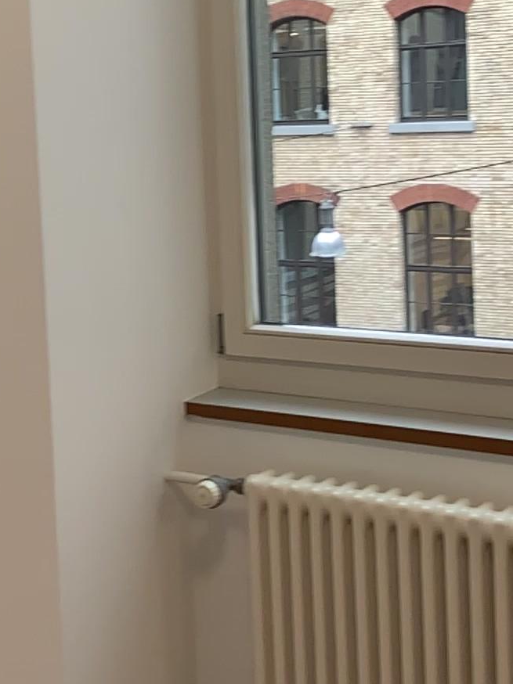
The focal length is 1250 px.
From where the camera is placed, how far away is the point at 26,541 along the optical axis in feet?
7.89

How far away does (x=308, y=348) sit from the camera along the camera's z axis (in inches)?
106

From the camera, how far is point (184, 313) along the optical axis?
2.67 meters

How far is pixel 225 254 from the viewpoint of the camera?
2678 millimetres

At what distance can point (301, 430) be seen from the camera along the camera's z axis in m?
2.64

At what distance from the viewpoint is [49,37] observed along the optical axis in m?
2.21

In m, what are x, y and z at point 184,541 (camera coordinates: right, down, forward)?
(-0.15, 0.42, 2.68)

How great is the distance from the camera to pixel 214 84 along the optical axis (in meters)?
2.57

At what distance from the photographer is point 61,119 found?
225cm

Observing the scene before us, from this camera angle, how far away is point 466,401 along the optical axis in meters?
2.48
